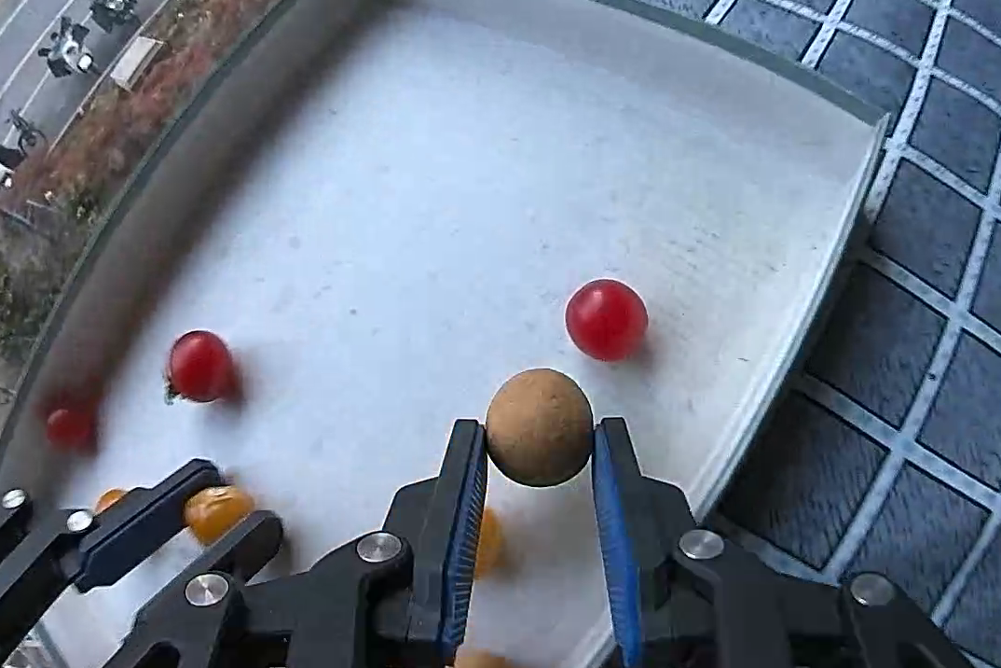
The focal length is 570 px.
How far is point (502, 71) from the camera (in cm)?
18.9
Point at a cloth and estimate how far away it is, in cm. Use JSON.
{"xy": [970, 31], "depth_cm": 16.2}
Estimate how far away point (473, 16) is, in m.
0.198
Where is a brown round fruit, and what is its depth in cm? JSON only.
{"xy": [539, 427], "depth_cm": 11.3}
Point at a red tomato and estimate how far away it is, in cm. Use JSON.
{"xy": [607, 320], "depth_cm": 13.7}
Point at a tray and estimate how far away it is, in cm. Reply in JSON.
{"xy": [830, 251], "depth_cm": 11.7}
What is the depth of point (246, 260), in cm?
18.4
